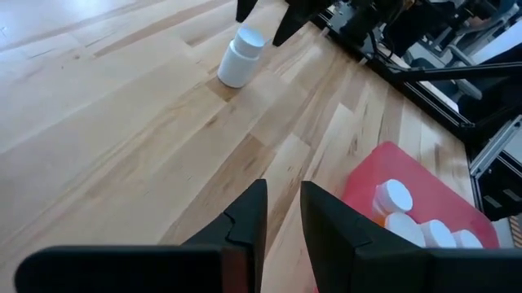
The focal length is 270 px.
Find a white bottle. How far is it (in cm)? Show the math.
Location: (240, 60)
Edge pixels: (230, 85), (252, 29)
Span in the image = √((252 - 230)² + (85 - 29)²) = 60 px
Real span ≈ 7.5 cm
Depth = focal length · real span / span in the image = 270 · 7.5 / 60 = 33.8 cm
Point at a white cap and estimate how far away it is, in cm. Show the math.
Location: (401, 225)
Edge pixels: (386, 216), (422, 235)
Span in the image = √((422 - 386)² + (235 - 216)²) = 41 px
Real span ≈ 4.1 cm
Depth = focal length · real span / span in the image = 270 · 4.1 / 41 = 27.0 cm
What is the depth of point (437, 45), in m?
2.882
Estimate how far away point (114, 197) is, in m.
0.218
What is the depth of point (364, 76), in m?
0.567
